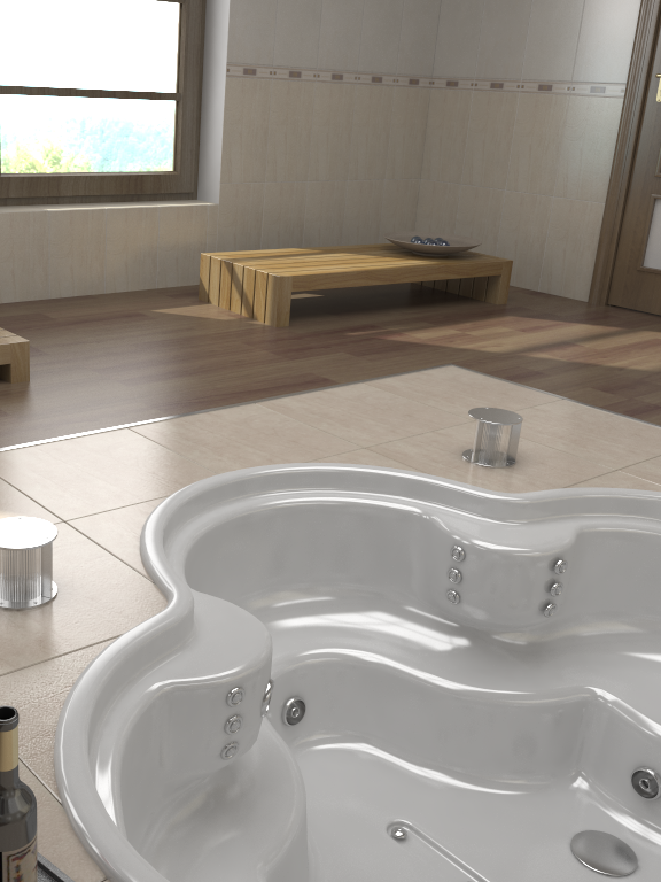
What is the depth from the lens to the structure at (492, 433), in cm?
289.4
